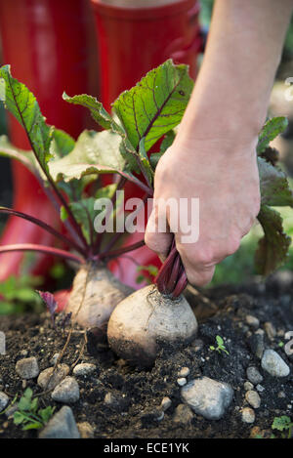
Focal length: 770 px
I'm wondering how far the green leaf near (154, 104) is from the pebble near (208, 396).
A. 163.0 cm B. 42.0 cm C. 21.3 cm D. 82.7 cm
C.

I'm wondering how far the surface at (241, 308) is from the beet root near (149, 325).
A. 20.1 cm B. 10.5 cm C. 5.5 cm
B.

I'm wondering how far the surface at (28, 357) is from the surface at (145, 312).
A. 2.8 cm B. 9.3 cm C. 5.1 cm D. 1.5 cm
B.

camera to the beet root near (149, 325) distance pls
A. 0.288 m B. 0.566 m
B.

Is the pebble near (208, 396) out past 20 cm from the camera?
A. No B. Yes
B.

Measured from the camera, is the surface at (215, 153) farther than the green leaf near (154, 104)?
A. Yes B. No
B.

